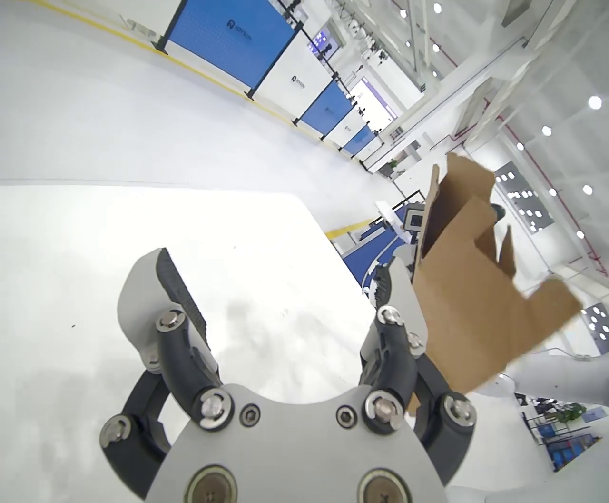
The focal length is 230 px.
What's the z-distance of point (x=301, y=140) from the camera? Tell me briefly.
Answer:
Looks like 13 feet.
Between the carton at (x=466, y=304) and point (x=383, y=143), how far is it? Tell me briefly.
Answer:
About 22 feet.
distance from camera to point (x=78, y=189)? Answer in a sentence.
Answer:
It's about 1 foot away.
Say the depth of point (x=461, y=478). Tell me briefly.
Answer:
7 feet.
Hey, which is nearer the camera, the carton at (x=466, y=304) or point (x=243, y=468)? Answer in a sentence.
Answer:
Point (x=243, y=468) is closer to the camera.
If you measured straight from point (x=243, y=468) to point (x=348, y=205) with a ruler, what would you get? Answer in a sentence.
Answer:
My estimate is 14 feet.
